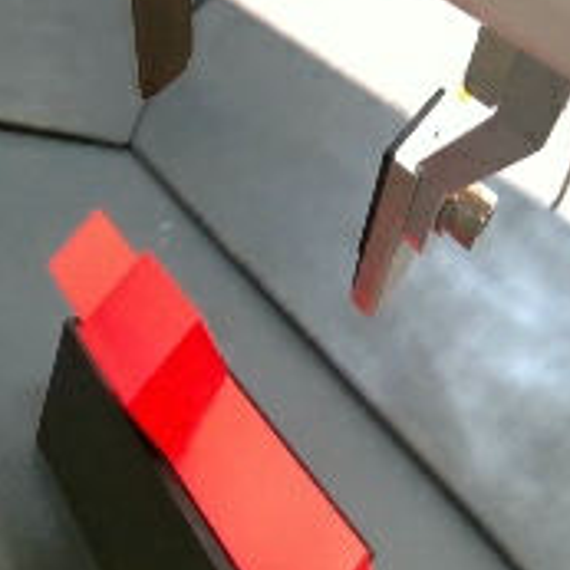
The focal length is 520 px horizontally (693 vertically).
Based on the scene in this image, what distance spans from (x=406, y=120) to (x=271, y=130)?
5.03 inches

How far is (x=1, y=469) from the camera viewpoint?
19.8 centimetres

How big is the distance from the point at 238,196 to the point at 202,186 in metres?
0.04

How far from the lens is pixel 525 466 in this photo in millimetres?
352

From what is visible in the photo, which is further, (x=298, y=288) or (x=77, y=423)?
(x=298, y=288)

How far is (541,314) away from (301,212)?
19.5 centimetres

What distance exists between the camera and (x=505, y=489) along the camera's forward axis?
34.7cm

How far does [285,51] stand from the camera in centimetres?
56.0

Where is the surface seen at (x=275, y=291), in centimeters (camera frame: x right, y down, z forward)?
(-0.9, 0.4, 43.2)

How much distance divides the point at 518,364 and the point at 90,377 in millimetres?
303

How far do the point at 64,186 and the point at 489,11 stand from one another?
0.40m

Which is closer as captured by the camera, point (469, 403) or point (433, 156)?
point (433, 156)

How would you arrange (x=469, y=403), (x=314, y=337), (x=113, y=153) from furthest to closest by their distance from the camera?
(x=113, y=153)
(x=314, y=337)
(x=469, y=403)

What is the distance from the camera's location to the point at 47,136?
46.2 cm

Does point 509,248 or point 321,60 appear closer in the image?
point 509,248

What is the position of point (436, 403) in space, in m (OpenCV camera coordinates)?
(0.105, 0.062, 0.376)

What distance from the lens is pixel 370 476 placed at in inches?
12.96

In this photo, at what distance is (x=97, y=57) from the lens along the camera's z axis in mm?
504

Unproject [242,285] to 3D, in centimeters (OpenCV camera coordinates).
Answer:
(-3.7, 0.0, 43.7)

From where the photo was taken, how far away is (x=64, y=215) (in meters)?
0.37

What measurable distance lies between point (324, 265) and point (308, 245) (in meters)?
0.02

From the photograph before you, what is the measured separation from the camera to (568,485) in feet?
1.13

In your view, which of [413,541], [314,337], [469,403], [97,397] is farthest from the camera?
[314,337]
